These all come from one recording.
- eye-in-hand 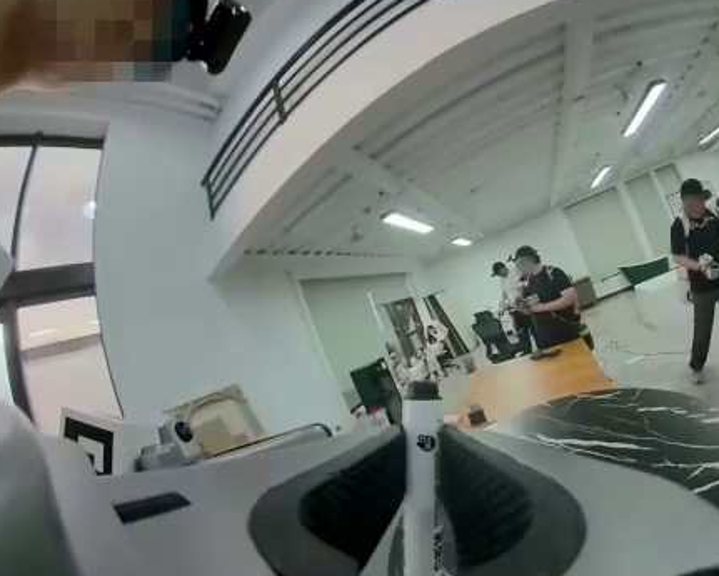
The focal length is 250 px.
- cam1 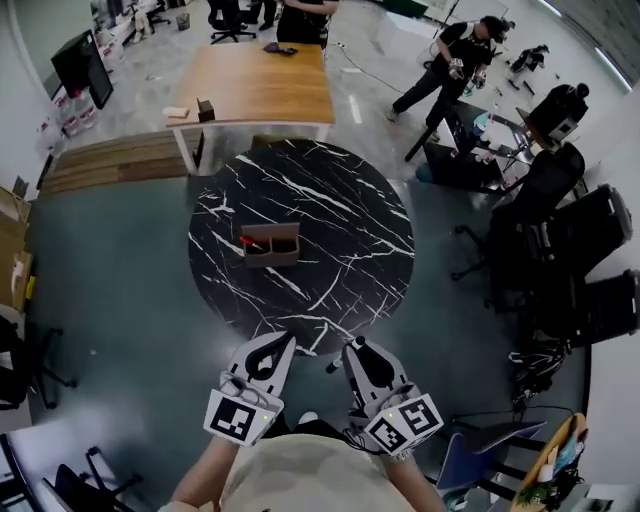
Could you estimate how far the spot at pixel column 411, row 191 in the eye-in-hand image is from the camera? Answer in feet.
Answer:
I'd say 9.7 ft.
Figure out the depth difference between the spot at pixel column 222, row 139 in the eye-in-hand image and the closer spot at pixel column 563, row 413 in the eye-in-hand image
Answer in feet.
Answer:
The spot at pixel column 222, row 139 in the eye-in-hand image is farther by 8.8 ft.
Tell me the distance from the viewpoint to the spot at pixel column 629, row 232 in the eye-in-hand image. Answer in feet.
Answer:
Around 12.0 ft.
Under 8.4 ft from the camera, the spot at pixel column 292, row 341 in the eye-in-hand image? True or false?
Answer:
False.
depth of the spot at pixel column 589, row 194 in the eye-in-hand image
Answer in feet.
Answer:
Its depth is about 14.0 ft.
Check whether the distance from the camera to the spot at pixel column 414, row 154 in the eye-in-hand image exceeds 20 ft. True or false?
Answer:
False.
